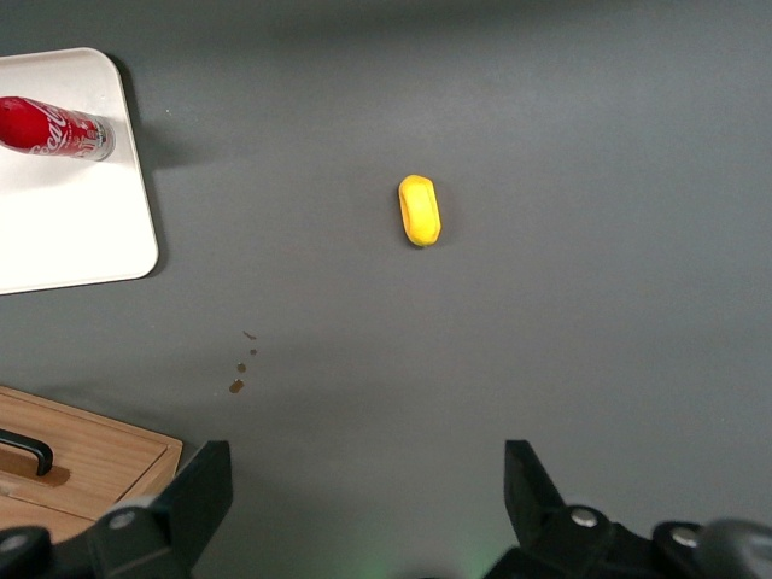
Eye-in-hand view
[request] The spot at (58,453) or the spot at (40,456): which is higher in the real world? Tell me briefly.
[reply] Of the spot at (58,453) and the spot at (40,456), the spot at (40,456) is higher.
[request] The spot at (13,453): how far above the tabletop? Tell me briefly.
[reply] The spot at (13,453) is 123 mm above the tabletop.
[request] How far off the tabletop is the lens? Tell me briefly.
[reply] The lens's height over the tabletop is 580 mm.
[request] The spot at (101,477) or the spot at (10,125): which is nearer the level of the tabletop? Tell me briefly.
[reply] Of the spot at (101,477) and the spot at (10,125), the spot at (101,477) is lower.
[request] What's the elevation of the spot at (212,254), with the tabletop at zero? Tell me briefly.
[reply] Relative to the tabletop, the height of the spot at (212,254) is 0 mm.
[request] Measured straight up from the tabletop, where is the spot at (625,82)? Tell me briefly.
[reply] Relative to the tabletop, the height of the spot at (625,82) is 0 mm.
